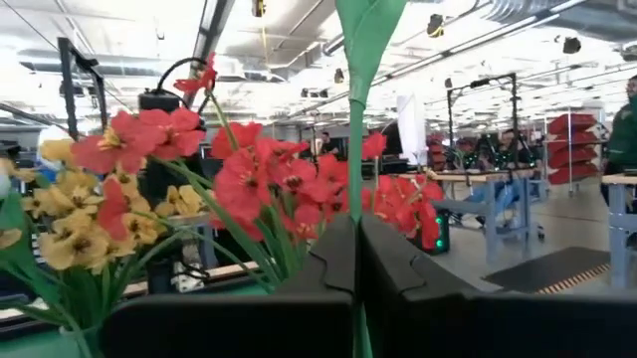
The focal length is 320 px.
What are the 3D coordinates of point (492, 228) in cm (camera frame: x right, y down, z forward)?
(164.5, 48.5, 302.1)

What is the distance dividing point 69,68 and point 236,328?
7.936ft

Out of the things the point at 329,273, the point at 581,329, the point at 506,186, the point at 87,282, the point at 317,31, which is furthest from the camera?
the point at 317,31

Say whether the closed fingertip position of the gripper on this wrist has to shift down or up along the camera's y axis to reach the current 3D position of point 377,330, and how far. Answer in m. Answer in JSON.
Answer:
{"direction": "down", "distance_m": 0.019}

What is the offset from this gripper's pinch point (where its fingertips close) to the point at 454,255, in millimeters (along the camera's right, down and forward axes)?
(1365, 768, 3119)

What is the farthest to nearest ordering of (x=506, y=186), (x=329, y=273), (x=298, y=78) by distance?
(x=298, y=78), (x=506, y=186), (x=329, y=273)

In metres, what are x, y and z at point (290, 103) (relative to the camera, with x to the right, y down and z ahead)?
(-0.448, -1.205, 5.348)

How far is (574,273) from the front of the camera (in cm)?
252.8

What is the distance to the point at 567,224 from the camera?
381.5 centimetres

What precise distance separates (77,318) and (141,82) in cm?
503.5

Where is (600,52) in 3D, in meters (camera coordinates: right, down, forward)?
(3.883, -1.705, 4.385)

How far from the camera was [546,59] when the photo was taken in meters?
4.499

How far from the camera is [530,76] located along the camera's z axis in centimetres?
454.3

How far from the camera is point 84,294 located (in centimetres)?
29.7

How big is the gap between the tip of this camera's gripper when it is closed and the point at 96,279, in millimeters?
301

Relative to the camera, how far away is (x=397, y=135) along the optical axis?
4.087 m

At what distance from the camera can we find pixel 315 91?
538.6 cm

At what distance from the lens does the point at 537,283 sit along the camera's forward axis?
242.6cm

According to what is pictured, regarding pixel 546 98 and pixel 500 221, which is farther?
pixel 546 98

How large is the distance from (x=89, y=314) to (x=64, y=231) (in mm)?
106

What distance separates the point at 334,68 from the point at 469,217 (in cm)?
324.8

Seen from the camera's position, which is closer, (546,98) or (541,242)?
(541,242)

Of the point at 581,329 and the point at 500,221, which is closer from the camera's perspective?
the point at 581,329

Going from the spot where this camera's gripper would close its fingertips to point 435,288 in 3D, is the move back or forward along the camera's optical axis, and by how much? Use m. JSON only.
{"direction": "back", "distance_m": 0.050}

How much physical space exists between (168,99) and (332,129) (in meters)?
4.973

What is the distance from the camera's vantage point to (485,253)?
3.204 m

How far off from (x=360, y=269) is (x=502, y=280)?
9.728ft
